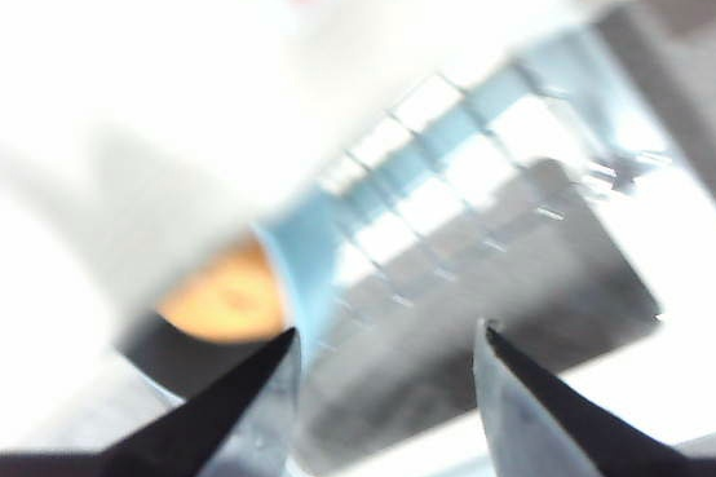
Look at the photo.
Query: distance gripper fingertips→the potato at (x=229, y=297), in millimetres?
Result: 79
